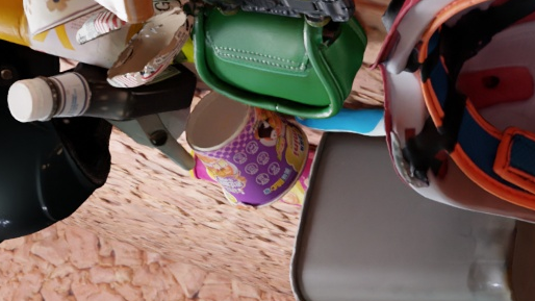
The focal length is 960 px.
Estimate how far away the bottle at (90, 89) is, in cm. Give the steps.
Endpoints: (8, 93), (195, 91)
Real size ≈ 17.2 cm
Size in the image = sqrt((195 - 8)^2 + (93 - 91)^2) = 187 px
Depth = focal length * real size / size in the image = 960 * 17.2 / 187 = 88.3 cm
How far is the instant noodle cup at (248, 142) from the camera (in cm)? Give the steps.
Endpoints: (185, 134), (307, 175)
Real size ≈ 13.6 cm
Size in the image = sqrt((307 - 185)^2 + (175 - 134)^2) = 129 px
Depth = focal length * real size / size in the image = 960 * 13.6 / 129 = 101.2 cm
